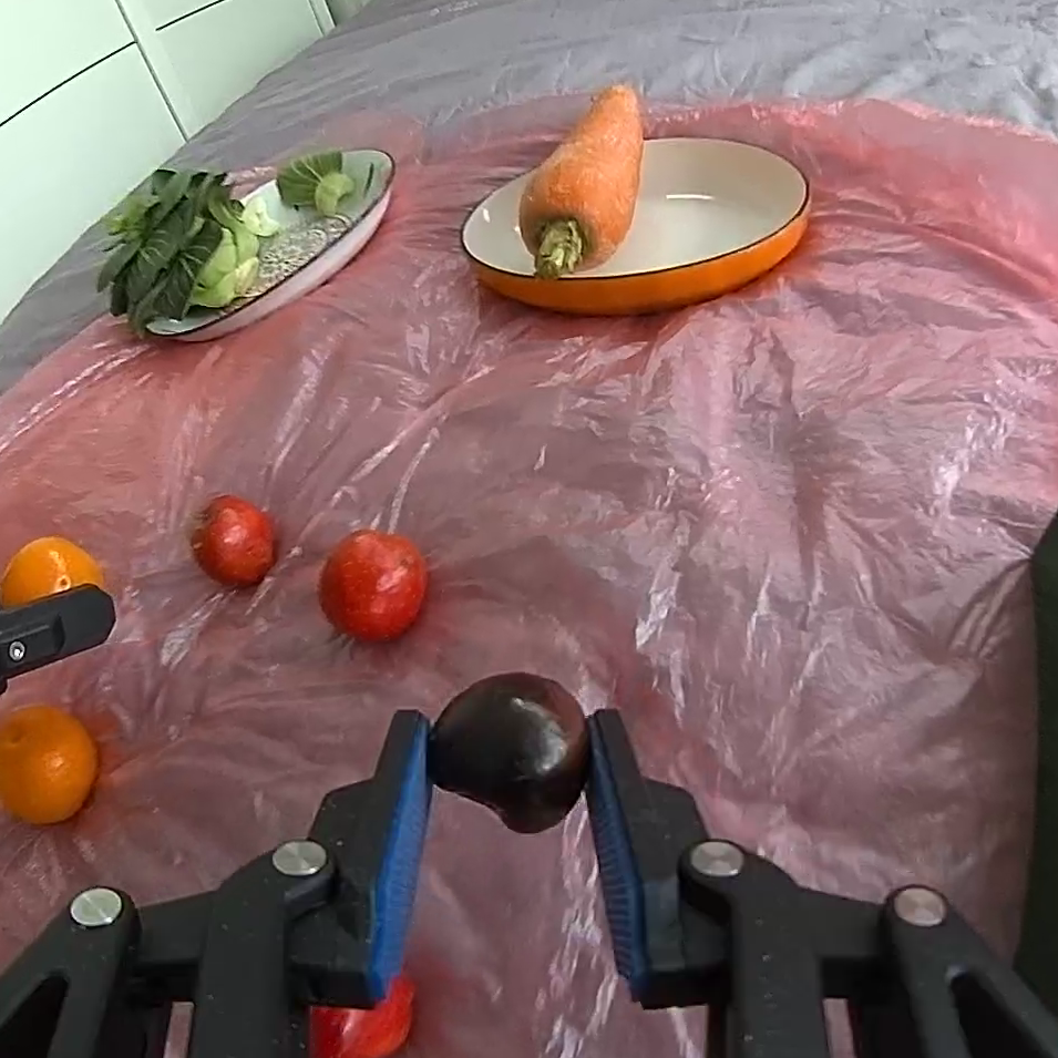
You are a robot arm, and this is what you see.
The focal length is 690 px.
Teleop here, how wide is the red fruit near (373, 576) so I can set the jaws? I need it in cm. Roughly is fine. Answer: Around 3 centimeters
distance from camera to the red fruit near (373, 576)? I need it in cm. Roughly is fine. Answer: Around 19 centimeters
